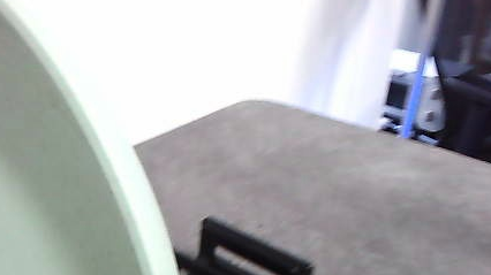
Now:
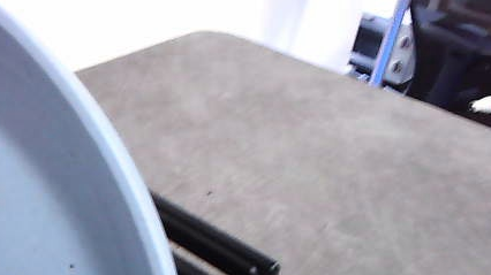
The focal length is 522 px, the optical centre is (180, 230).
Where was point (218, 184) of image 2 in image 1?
[267, 219]
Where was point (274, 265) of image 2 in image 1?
[311, 265]
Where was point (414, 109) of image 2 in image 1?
[432, 155]
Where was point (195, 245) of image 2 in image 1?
[250, 253]
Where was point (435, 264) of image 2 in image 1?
[445, 273]
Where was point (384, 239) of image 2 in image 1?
[403, 256]
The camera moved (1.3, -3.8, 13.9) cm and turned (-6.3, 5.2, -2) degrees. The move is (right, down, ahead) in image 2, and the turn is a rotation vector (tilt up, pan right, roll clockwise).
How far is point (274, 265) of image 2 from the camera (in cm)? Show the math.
Match in image 1: (311, 265)
Lens distortion: small
Corrected for the turn = (311, 265) rotated by (6.3, -5.2, 2) degrees = (261, 211)
Disparity in y = 211 − 265 = -54 px
Pixels from centre = 211 − 230 = -19 px
Depth = (focal length × move down − pixels from centre × move ahead) / disparity = (522 × (-3.8) − (-19) × 13.9) / (-54) = (-1983.6 − (-264.1)) / (-54) = -1719.5 / (-54) = 31.8 cm
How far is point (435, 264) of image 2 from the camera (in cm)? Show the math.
Match in image 1: (445, 273)
Lens distortion: small
Corrected for the turn = (445, 273) rotated by (6.3, -5.2, 2) degrees = (386, 223)
Disparity in x = 386 − 435 = -49 px
Pixels from centre = 386 − 180 = 206 px
Depth = (focal length × move right − pixels from centre × move ahead) / disparity = (522 × 1.3 − 206 × 13.9) / (-49) = (678.6 − 2863.4) / (-49) = -2184.8 / (-49) = 44.6 cm
